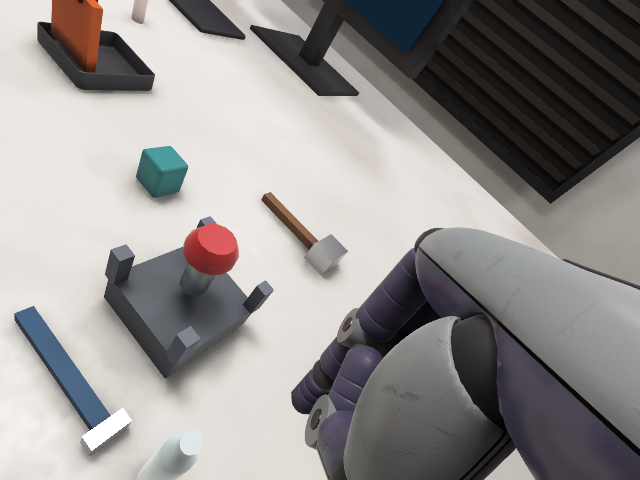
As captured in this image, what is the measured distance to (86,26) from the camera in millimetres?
551

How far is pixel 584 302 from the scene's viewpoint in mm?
62

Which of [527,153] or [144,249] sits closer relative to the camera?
[144,249]

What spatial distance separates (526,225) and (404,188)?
180.7 cm

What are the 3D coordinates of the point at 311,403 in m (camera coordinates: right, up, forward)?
(-0.004, -0.076, 0.163)

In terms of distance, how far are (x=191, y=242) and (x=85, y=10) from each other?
47.2 centimetres

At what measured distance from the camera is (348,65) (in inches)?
62.63

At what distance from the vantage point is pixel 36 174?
1.503ft

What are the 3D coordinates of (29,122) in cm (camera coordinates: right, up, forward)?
(-41.8, 16.9, 50.3)

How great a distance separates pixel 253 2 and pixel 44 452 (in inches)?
64.19

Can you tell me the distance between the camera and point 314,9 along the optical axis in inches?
108.37

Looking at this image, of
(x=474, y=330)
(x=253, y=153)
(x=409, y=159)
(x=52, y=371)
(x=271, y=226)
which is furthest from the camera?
(x=409, y=159)

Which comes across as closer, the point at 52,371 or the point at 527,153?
the point at 52,371

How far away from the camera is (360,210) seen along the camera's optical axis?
0.831 m

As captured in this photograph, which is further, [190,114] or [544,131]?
[544,131]

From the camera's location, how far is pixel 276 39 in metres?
1.252

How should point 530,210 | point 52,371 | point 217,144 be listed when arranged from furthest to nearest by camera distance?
1. point 530,210
2. point 217,144
3. point 52,371

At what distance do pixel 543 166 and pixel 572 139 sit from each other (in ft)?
0.662

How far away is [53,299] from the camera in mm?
377

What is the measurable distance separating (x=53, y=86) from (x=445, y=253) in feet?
2.333

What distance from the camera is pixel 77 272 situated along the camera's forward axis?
407 mm

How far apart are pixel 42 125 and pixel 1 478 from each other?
0.453m

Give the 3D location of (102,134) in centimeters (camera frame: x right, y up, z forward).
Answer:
(-34.9, 16.9, 56.1)
